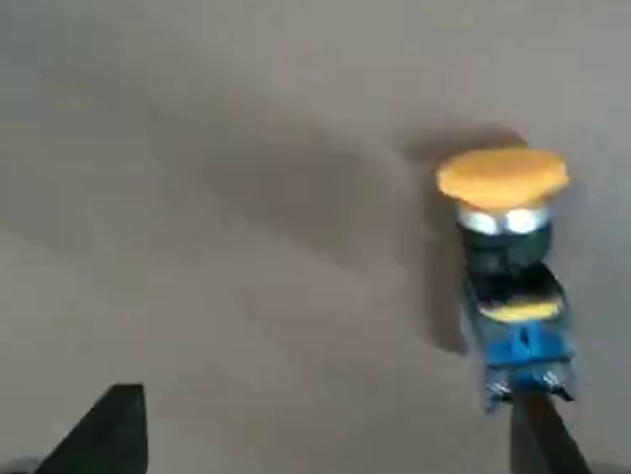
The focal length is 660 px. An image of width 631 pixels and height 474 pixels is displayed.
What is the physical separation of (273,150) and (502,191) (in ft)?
0.246

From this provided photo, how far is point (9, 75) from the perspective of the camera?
0.699 ft

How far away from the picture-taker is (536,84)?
205mm

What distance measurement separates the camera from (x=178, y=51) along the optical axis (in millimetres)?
208

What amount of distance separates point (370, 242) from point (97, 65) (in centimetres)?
10.5

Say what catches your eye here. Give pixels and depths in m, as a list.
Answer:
- domed yellow-topped bottle [511, 269]: 0.203 m

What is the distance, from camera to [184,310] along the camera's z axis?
23.8 centimetres

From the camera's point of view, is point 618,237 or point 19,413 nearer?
point 618,237

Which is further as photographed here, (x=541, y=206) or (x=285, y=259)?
(x=285, y=259)

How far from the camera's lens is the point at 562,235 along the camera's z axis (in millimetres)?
221

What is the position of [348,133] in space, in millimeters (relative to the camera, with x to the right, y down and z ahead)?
(11, -34, 214)

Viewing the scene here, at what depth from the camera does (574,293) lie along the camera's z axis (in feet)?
0.749

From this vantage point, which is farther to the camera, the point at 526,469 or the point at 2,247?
the point at 2,247

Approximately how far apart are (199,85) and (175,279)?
0.068 m

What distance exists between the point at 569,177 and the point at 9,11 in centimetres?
18.7

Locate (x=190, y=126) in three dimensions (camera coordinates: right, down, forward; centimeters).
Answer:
(-4.0, -3.6, 21.6)

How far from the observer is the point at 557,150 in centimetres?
21.2

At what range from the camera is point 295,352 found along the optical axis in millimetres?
241
